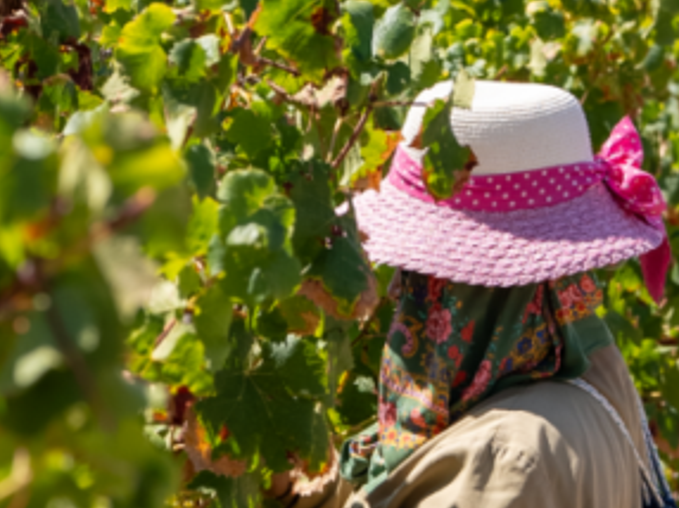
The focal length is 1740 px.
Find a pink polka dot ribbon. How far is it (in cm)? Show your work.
Position in the image: (561, 191)
Endpoints: (390, 172), (665, 205)
Apparent span = sqrt((665 - 390)**2 + (205 - 172)**2) = 277 px
Physical span ~ 34.0 cm
Depth = focal length * physical span / apparent span = 1740 * 34.0 / 277 = 213.6 cm
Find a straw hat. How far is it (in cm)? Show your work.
Position in the image: (518, 195)
Endpoints: (354, 198), (661, 195)
Apparent span = sqrt((661 - 354)**2 + (198 - 195)**2) = 307 px
Physical span ~ 36.4 cm
Depth = focal length * physical span / apparent span = 1740 * 36.4 / 307 = 206.3 cm
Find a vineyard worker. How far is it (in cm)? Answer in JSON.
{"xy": [504, 362], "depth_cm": 202.7}
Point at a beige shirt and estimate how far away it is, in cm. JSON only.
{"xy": [497, 480], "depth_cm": 188.2}
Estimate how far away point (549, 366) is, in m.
2.064
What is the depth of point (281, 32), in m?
1.910
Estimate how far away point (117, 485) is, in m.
1.200
